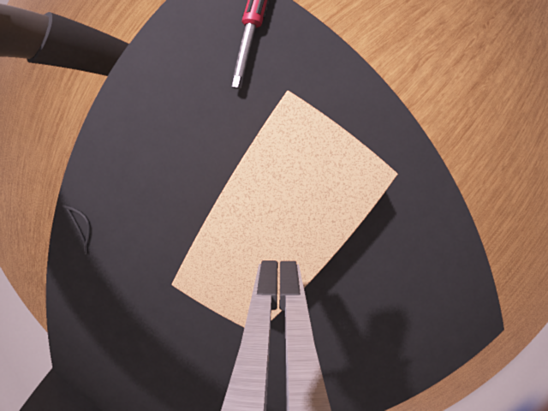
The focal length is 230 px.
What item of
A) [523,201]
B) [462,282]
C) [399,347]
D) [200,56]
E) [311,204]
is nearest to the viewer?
[311,204]

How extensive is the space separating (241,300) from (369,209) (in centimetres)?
12.3

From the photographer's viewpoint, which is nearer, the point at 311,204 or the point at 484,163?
the point at 311,204

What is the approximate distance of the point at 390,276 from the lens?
0.22 m

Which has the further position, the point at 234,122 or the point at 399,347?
the point at 399,347

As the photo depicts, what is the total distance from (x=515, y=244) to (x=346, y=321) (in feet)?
5.81

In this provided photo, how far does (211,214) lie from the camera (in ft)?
0.50

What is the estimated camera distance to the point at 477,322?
0.24 m

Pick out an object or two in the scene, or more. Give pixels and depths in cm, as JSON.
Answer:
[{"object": "screwdriver", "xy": [251, 22], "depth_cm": 14.6}, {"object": "box", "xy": [282, 207], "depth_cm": 14.8}]

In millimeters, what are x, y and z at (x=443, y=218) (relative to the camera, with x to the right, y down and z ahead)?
(184, 14, 197)

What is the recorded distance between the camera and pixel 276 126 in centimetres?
13.3

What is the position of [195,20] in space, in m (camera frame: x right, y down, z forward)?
(-0.076, -0.180, 0.158)

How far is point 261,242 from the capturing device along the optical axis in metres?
0.16

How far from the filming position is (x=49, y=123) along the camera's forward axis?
0.92 meters

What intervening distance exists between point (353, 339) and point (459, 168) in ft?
3.51

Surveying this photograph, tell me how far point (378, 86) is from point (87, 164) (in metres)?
0.33

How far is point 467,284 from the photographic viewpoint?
0.22 meters

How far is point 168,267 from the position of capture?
0.788 ft
